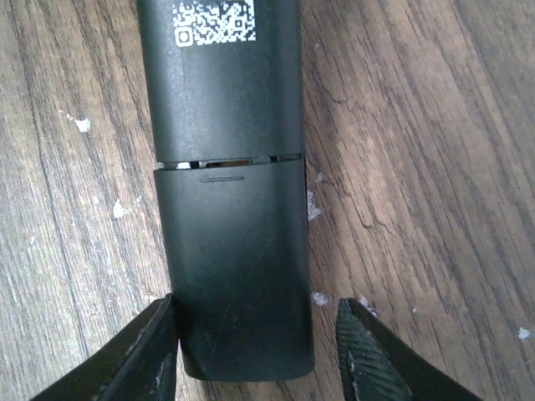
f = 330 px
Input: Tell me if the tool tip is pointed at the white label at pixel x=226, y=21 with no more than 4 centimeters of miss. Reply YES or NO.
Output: NO
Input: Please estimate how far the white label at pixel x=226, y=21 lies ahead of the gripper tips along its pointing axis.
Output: The white label at pixel x=226, y=21: 1.2 centimeters.
